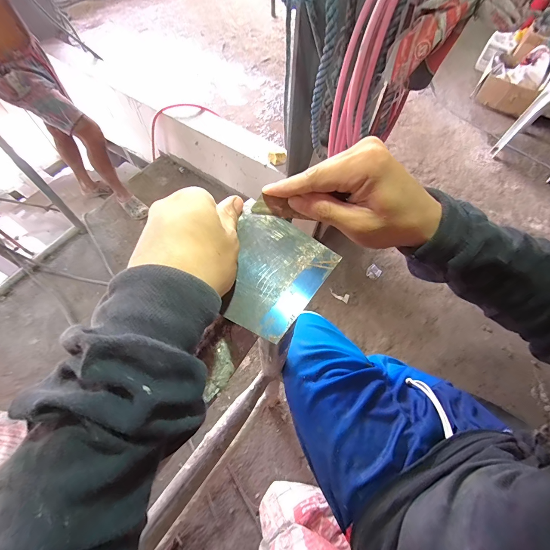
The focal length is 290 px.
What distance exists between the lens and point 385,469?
1.339 feet

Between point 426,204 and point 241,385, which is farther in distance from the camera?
point 241,385

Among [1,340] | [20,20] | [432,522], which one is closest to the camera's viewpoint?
[432,522]

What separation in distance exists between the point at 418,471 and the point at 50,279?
5.554ft

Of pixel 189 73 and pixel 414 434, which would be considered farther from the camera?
pixel 189 73

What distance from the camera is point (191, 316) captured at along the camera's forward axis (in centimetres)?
14.9

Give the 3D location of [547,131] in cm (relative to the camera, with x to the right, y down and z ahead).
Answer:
(194.5, -102.4, 203.8)

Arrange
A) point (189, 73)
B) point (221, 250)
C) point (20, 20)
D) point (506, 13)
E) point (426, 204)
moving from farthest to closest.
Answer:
point (189, 73), point (20, 20), point (506, 13), point (426, 204), point (221, 250)

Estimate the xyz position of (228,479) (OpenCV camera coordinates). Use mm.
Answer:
(-183, 801, 1120)

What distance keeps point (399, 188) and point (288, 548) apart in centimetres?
99.9

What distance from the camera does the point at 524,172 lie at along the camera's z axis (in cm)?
182.0

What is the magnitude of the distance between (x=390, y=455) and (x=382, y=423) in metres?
0.046

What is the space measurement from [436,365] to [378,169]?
4.583 feet

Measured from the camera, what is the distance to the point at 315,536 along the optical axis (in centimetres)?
80.6

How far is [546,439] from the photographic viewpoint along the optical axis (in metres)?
1.150

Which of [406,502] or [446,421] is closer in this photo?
[406,502]

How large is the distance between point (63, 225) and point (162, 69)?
133.7 cm

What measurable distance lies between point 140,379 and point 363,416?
1.394 feet

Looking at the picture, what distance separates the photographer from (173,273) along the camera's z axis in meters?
0.149

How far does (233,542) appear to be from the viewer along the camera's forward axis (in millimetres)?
1030

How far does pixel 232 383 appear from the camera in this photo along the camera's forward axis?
1.284 m

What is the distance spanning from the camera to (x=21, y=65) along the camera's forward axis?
3.822 ft

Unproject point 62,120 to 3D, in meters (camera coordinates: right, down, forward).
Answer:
(-0.938, -0.681, 1.261)
